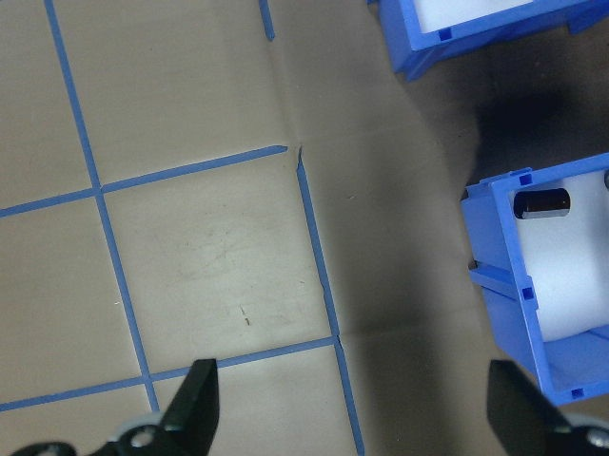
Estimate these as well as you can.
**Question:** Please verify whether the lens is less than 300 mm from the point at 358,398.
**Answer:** Nope.

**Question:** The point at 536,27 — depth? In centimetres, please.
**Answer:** 45 cm.

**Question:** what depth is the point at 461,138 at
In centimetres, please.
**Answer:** 50 cm.

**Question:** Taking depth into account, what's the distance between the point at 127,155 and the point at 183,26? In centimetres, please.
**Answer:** 16 cm.

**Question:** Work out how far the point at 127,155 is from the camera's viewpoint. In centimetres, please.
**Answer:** 51 cm.

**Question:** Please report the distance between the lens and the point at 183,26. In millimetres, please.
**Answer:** 493 mm.

